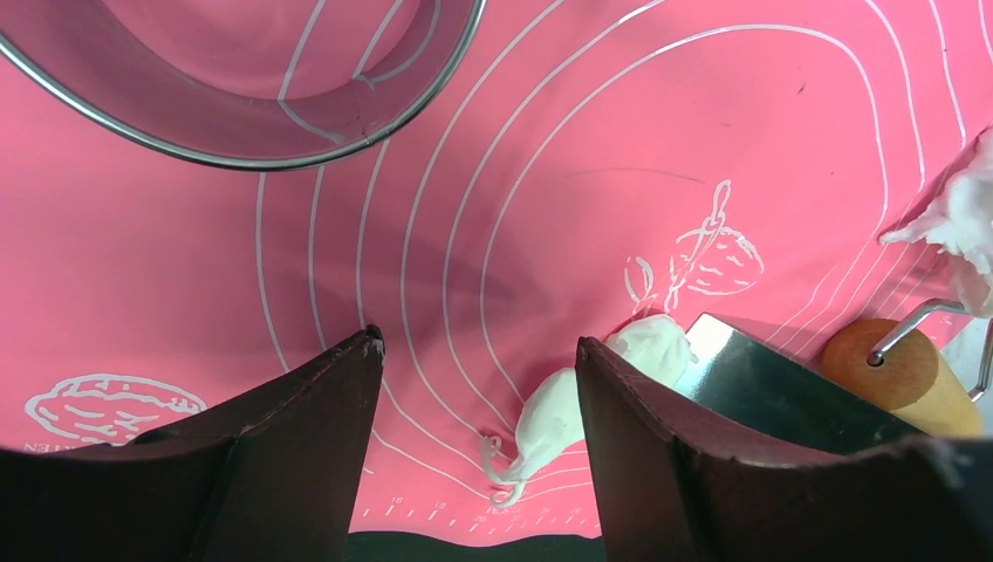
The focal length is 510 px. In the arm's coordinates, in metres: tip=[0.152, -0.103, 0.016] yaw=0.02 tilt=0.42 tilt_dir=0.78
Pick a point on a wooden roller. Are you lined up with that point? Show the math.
Wooden roller: pixel (911, 385)
Where the gripper would land: (467, 324)
Offset right in the image ≈ 0.167 m
Offset up in the image ≈ -0.044 m
Image right, in the arm's axes = (cos(yaw), sin(yaw)) = (cos(0.02), sin(0.02)) = (1.000, 0.020)
Image up, in the arm's axes = (-sin(yaw), cos(yaw)) = (-0.020, 1.000)
Move = offset right × image right + offset up × image up = 0.167 × (1.000, 0.020) + (-0.044) × (-0.020, 1.000) = (0.168, -0.041) m
Goal = tip + move = (0.152, -0.103) + (0.168, -0.041) = (0.320, -0.144) m
Distance to move = √(0.168² + (-0.041)²) = 0.173 m
Lined up (within 0.02 m)? 0.173 ≥ 0.02, so no
